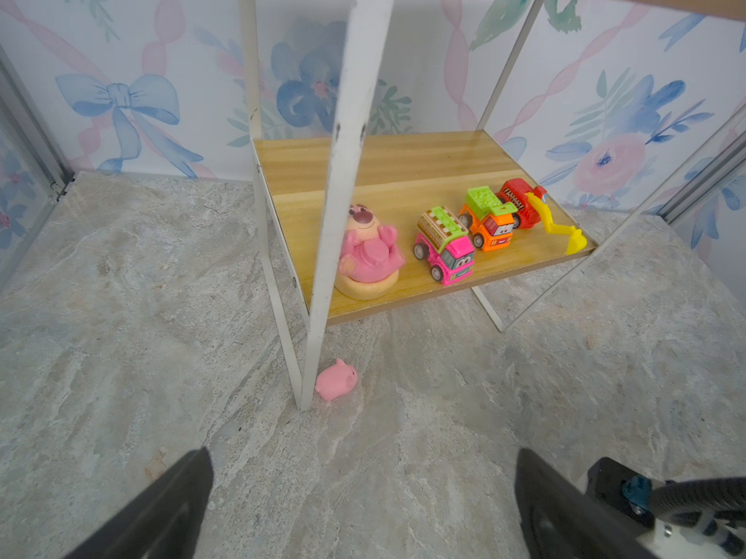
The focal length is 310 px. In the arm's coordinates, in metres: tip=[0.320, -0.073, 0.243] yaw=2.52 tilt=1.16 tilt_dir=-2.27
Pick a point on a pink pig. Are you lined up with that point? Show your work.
Pink pig: at (337, 380)
Going straight down, the gripper lands at: (313, 528)
Gap right in the image ≈ 0.013 m
Gap up in the image ≈ 0.115 m
Image right, in the arm's axes = (cos(yaw), sin(yaw)) = (cos(2.52), sin(2.52)) = (-0.813, 0.582)
Image up, in the arm's axes = (-sin(yaw), cos(yaw)) = (-0.582, -0.813)
Move = gap right × image right + gap up × image up = 0.013 × (-0.813, 0.582) + 0.115 × (-0.582, -0.813) = (-0.077, -0.086) m
Goal = tip + move = (0.320, -0.073) + (-0.077, -0.086) = (0.243, -0.159) m
Distance to move = √((-0.077)² + (-0.086)²) = 0.115 m
Lined up (within 0.02 m)? 0.115 ≥ 0.02, so no
